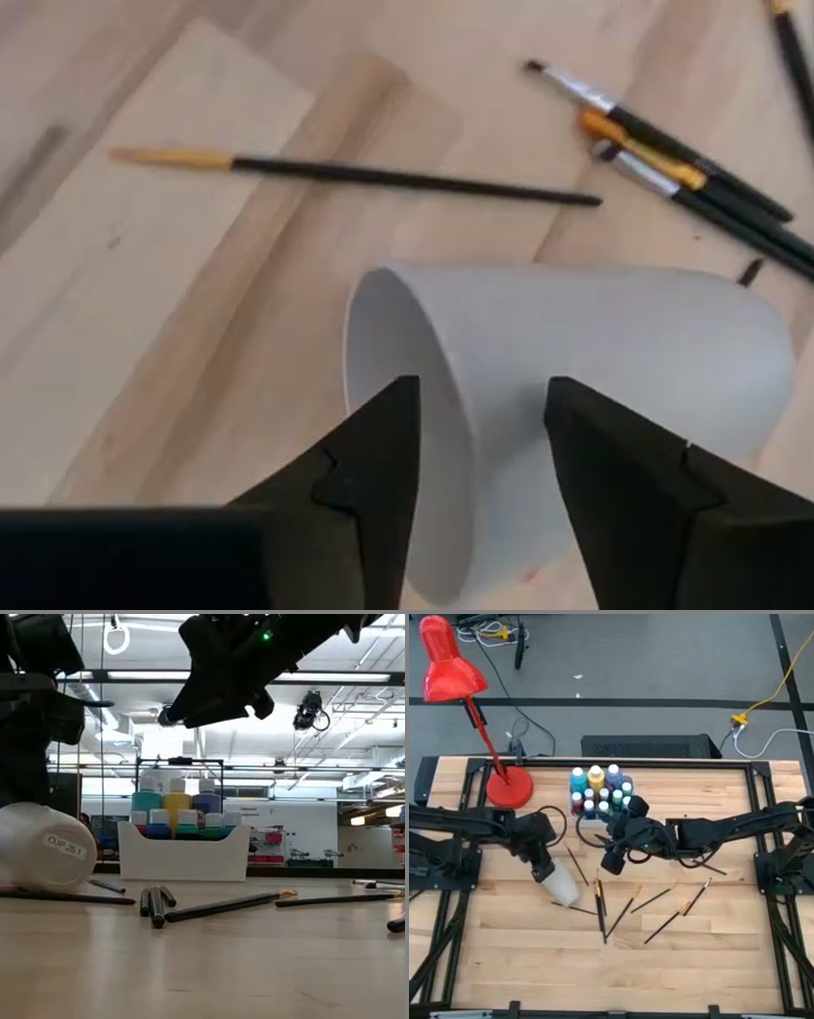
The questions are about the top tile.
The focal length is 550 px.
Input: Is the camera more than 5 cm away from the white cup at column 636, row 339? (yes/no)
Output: Yes.
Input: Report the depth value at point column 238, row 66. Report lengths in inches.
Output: 6.4 in.
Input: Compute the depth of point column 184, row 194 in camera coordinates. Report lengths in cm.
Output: 15.9 cm.
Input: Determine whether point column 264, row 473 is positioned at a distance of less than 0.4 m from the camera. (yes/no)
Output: Yes.
